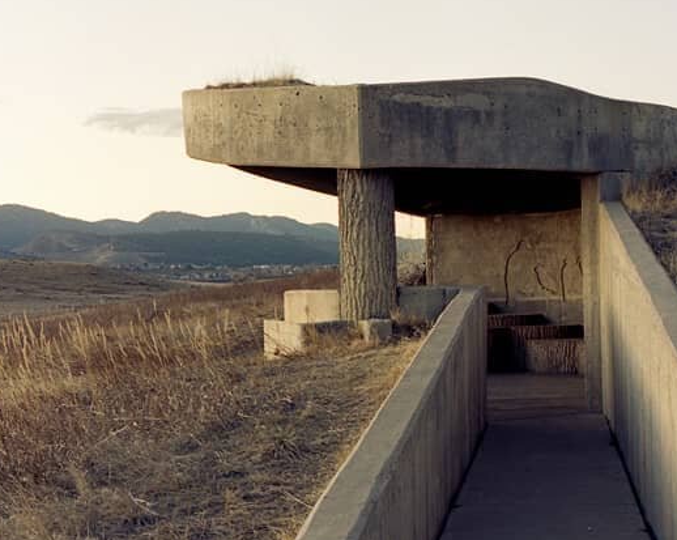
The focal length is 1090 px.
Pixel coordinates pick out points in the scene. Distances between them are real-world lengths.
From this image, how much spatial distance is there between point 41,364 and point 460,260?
6.30 meters

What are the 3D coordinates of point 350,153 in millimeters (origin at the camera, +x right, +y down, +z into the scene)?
(135, -1130, 10824)

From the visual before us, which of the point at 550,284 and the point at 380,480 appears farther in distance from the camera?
the point at 550,284

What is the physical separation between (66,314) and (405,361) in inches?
864

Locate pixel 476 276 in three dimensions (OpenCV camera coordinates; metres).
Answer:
(1.95, 0.09, 15.29)

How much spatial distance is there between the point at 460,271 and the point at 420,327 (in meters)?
4.57

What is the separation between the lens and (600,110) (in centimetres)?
1177

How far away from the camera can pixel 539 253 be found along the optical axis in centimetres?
1488

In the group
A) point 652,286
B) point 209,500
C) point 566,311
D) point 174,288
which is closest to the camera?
point 209,500

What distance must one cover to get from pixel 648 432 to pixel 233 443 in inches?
106

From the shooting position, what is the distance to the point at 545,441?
9.37 meters

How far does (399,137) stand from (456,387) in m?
3.70

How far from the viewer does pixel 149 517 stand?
583cm

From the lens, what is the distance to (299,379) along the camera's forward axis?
900cm

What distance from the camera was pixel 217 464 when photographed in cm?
665

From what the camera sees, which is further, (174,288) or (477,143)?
(174,288)

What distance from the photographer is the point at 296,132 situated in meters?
11.1

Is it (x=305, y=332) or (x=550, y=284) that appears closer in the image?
(x=305, y=332)

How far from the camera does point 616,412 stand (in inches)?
361

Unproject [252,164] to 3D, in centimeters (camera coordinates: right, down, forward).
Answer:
(-85, -107, 1139)

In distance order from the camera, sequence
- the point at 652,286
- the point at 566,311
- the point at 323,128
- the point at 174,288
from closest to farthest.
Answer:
the point at 652,286 → the point at 323,128 → the point at 566,311 → the point at 174,288

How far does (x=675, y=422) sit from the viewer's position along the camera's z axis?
5725 millimetres

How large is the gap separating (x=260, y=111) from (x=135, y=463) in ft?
17.1
